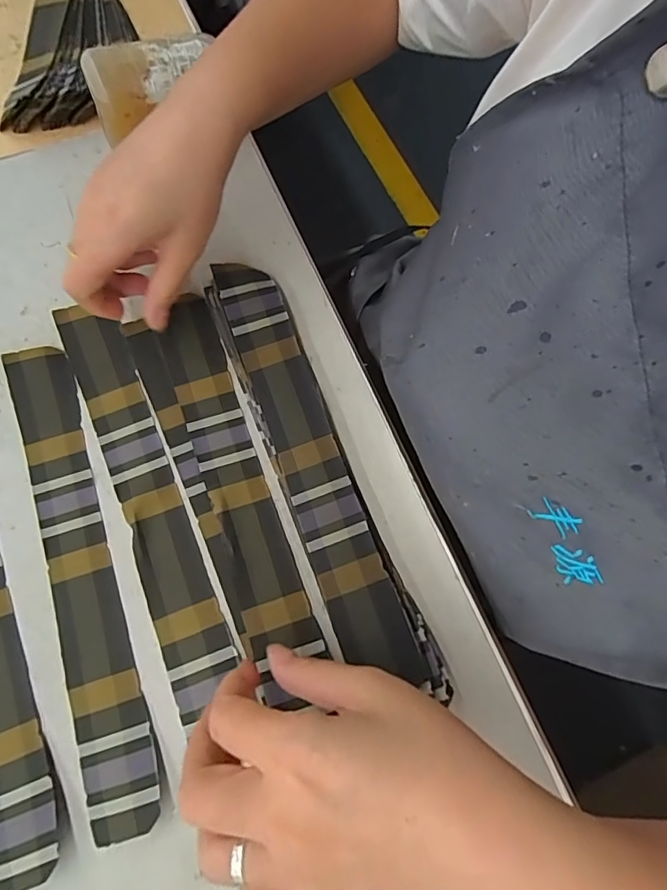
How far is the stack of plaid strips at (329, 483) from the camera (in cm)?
28.1
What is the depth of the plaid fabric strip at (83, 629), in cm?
26.9
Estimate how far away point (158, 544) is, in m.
0.276
